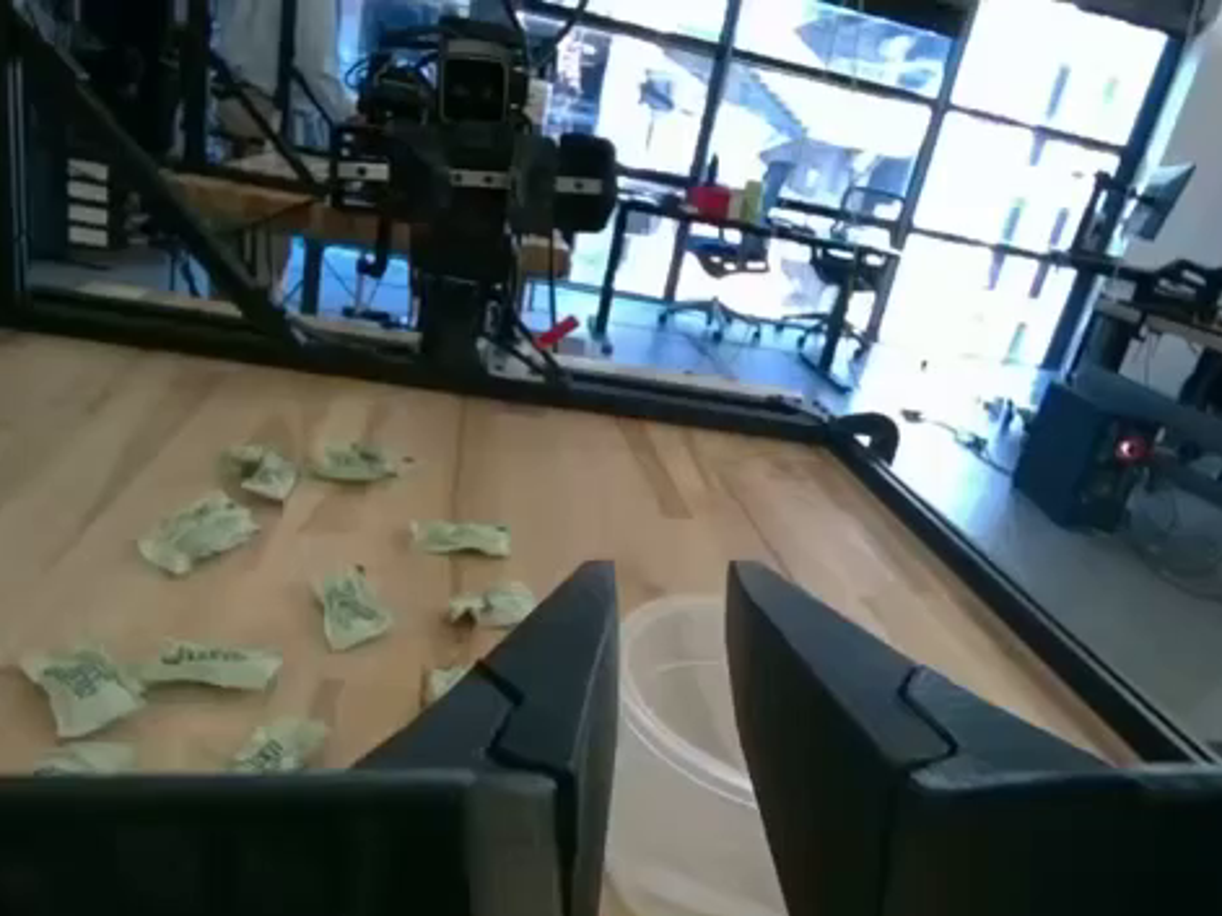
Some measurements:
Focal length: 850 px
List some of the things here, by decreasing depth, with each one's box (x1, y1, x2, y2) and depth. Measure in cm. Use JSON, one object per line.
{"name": "black office chair", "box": [776, 158, 908, 356], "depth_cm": 464.8}
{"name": "black office chair", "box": [656, 161, 794, 343], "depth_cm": 456.4}
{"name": "black desk", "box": [592, 197, 900, 389], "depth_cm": 433.2}
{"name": "computer monitor", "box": [1123, 163, 1196, 241], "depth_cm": 401.7}
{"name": "black equipment box", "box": [1012, 381, 1157, 532], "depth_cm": 336.3}

